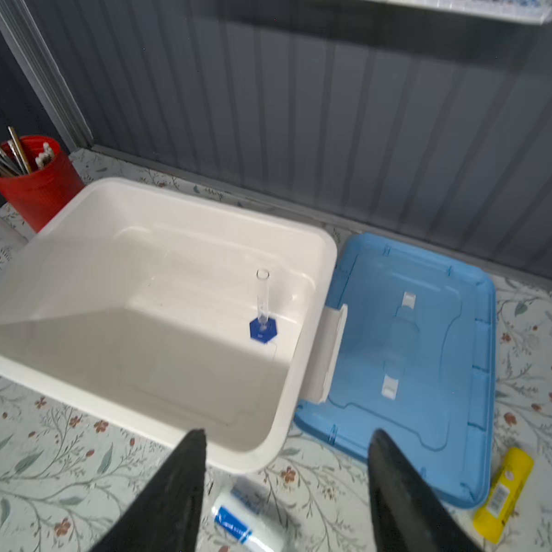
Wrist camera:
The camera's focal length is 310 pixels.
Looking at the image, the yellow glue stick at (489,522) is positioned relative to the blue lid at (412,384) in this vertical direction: down.
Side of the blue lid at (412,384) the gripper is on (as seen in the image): left
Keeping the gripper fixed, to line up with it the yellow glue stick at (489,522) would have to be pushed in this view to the left.
